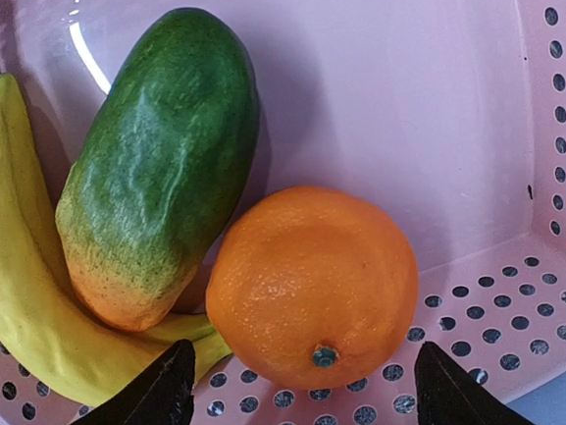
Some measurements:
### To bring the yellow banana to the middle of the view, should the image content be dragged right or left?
right

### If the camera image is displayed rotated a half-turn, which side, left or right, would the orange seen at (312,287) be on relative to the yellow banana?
left

